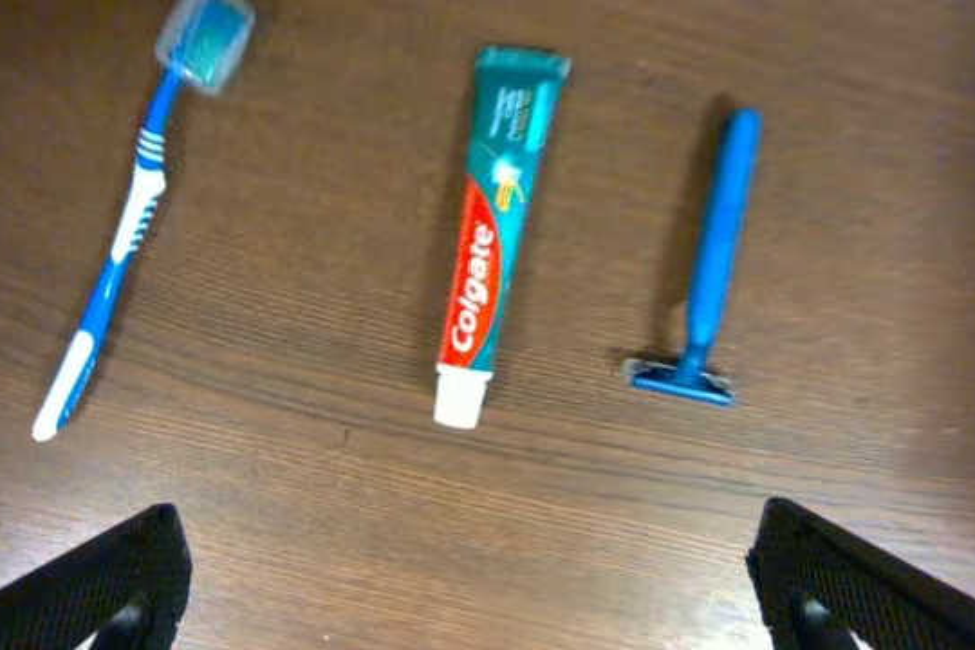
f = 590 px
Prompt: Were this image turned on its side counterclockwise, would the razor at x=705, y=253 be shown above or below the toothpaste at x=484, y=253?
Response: Above

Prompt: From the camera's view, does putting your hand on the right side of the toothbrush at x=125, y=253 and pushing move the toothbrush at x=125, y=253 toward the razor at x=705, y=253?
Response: No

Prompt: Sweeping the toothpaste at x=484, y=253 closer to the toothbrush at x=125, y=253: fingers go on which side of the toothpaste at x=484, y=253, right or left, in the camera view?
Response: Right

